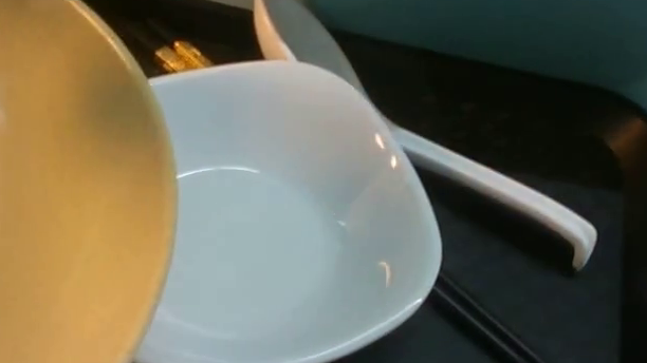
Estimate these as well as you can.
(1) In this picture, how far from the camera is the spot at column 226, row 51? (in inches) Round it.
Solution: 16 in.
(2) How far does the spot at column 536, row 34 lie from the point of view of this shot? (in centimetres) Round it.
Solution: 38 cm.
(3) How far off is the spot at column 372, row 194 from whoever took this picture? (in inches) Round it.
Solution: 13 in.
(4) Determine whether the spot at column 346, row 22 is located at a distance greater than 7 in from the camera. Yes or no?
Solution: Yes.
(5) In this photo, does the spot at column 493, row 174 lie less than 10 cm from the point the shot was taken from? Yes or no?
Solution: No.
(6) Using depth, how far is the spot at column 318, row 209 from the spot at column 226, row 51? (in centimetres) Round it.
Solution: 9 cm.
